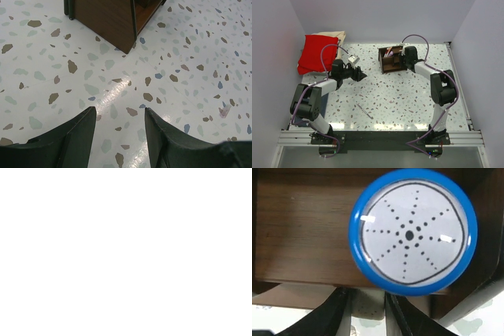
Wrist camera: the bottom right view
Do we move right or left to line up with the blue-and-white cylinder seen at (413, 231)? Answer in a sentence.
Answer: Aligning the TCP with the blue-and-white cylinder seen at (413, 231) requires a shift to the right.
